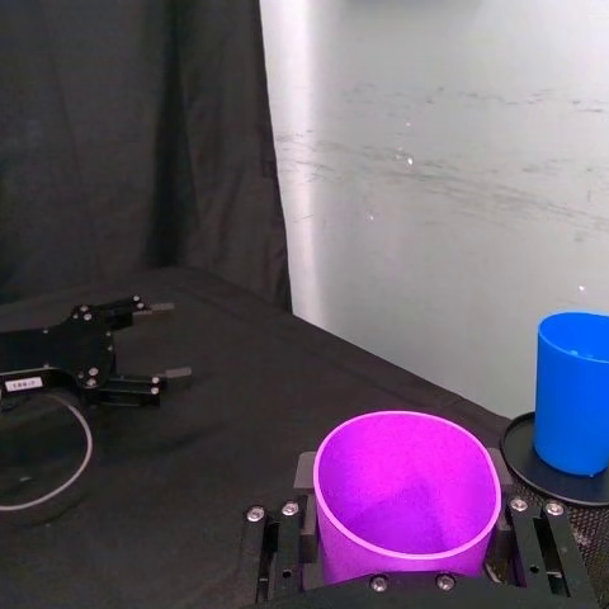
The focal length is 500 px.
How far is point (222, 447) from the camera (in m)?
0.452
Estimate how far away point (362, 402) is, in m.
0.518
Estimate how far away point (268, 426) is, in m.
0.481
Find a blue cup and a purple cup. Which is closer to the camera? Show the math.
Blue cup: at (594, 362), depth ≈ 25.4 cm
Purple cup: at (405, 482), depth ≈ 16.5 cm
Compare the depths: 16.5 < 25.4
Answer: purple cup
